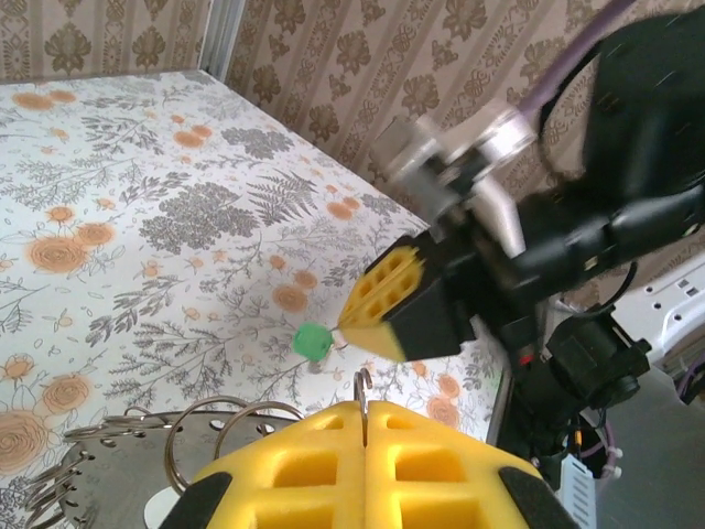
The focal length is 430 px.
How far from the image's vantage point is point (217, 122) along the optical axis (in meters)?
0.685

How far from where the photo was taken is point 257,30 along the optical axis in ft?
2.622

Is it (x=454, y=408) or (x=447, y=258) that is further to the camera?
(x=454, y=408)

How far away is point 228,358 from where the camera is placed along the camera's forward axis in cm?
38.4

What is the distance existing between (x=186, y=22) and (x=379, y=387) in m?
0.720

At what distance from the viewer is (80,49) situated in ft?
2.039

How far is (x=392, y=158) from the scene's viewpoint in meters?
0.194

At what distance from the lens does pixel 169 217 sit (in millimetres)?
481

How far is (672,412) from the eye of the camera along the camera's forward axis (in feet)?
2.084

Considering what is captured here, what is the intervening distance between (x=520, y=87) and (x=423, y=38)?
0.568 ft

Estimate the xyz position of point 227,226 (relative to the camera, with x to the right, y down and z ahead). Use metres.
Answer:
(-0.154, -0.046, 0.513)

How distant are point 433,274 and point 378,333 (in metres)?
0.043

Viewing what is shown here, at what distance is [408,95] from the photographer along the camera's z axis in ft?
2.391

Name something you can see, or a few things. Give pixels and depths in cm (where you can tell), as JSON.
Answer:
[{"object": "keyring", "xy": [105, 474]}, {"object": "table", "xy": [132, 198], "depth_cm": 47.6}]

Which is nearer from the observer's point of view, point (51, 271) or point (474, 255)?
point (474, 255)

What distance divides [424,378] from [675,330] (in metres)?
0.244

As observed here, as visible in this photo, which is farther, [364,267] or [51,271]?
[364,267]

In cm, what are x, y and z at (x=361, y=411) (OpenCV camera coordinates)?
(0.1, 2.9, 8.4)
